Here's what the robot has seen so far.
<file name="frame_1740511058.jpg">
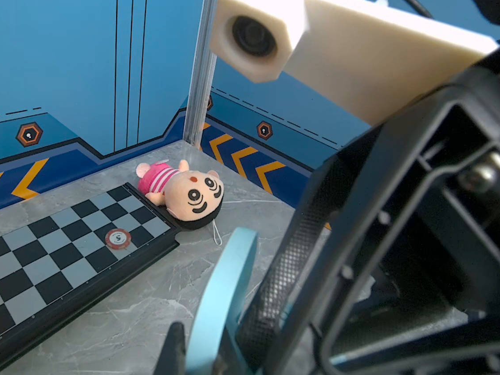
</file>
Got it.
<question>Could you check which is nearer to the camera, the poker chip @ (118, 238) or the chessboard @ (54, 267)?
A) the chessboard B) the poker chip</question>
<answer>A</answer>
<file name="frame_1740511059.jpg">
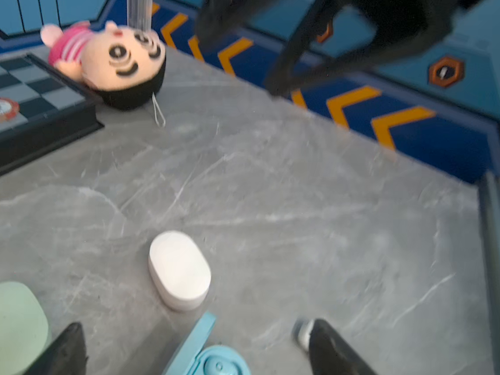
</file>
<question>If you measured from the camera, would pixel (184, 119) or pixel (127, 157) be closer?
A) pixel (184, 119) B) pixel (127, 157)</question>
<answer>B</answer>
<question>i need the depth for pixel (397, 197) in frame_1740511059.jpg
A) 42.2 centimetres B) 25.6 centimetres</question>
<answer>A</answer>
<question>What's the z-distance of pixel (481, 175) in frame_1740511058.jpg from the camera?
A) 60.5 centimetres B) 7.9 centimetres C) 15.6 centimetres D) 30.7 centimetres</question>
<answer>B</answer>
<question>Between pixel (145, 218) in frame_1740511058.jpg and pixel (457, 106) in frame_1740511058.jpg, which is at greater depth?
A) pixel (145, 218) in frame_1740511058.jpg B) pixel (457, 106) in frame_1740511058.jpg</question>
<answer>A</answer>
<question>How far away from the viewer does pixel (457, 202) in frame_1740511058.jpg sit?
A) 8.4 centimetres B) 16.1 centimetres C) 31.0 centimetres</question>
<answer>A</answer>
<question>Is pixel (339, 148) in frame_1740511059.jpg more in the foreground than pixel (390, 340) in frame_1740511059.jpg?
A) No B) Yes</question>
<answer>A</answer>
